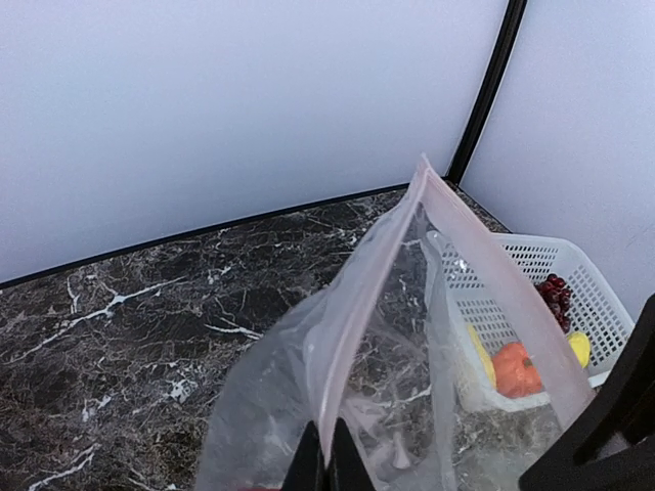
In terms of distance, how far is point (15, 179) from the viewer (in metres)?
0.34

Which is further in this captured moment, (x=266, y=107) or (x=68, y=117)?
(x=266, y=107)

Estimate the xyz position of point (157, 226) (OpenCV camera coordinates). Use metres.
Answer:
(-0.260, -0.033, 0.525)

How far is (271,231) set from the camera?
572mm

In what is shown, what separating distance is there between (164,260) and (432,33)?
1.994 feet

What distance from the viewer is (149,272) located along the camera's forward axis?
465mm

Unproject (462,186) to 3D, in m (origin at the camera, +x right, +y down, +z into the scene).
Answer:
(0.382, -0.161, 0.875)

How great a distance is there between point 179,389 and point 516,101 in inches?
33.30

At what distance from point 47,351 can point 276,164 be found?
45.2cm

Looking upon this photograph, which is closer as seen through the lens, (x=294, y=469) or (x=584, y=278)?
(x=294, y=469)

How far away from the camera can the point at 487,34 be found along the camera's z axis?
0.60 meters

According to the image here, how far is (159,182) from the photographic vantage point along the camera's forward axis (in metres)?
0.48

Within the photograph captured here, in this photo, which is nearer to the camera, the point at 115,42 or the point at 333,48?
the point at 115,42

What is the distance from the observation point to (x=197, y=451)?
304 millimetres

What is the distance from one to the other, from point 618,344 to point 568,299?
119 mm

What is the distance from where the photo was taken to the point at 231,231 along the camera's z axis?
0.56 metres

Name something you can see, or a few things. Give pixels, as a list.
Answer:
- pinkish zipper (381,276)

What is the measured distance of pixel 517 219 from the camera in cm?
74.9
